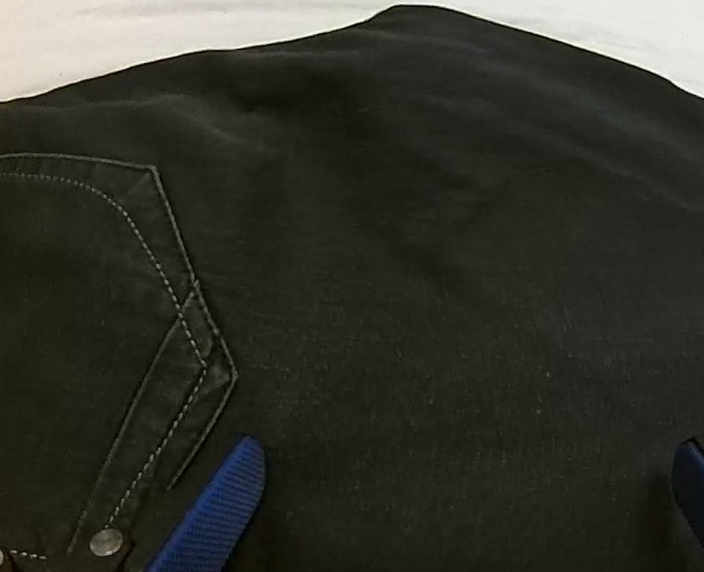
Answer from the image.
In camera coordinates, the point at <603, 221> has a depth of 13.6 centimetres.
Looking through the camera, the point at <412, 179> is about 14.2 centimetres away.
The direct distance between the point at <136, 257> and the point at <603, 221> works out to 14.0 centimetres.
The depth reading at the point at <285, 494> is 10.8 centimetres.
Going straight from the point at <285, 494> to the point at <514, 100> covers 14.0 centimetres.
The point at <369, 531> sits 10.2 centimetres from the camera.
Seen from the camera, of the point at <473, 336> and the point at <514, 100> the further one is the point at <514, 100>.
